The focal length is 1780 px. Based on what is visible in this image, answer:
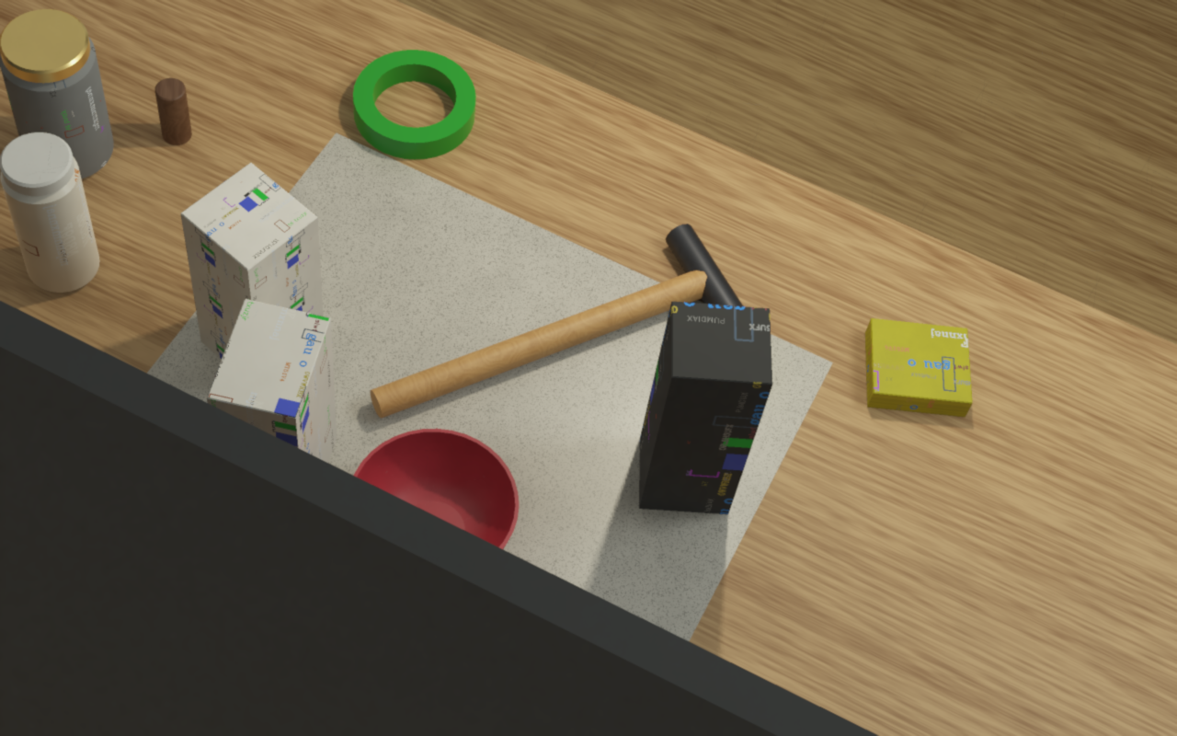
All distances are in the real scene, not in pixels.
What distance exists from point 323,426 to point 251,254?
0.147 meters

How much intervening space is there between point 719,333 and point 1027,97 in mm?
1452

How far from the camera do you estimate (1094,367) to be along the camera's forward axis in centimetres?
156.1

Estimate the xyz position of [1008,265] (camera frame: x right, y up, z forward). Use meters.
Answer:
(0.572, 0.140, 2.420)

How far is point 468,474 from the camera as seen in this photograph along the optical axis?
1.422 metres

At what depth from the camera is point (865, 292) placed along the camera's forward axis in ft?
5.190

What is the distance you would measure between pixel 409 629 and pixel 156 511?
0.450 ft

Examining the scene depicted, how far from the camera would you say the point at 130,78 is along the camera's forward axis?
1634 millimetres

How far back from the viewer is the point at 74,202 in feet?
4.656

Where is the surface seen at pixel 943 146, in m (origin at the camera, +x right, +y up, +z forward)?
(0.505, 0.314, 2.525)

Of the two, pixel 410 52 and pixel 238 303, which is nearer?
pixel 238 303

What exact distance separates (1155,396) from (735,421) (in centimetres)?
44.8

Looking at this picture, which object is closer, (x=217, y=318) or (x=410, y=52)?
(x=217, y=318)

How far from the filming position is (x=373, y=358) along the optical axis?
4.906 feet

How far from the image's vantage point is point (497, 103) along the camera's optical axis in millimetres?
1660

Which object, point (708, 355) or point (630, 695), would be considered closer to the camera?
point (630, 695)

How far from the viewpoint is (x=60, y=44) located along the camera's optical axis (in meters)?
1.462

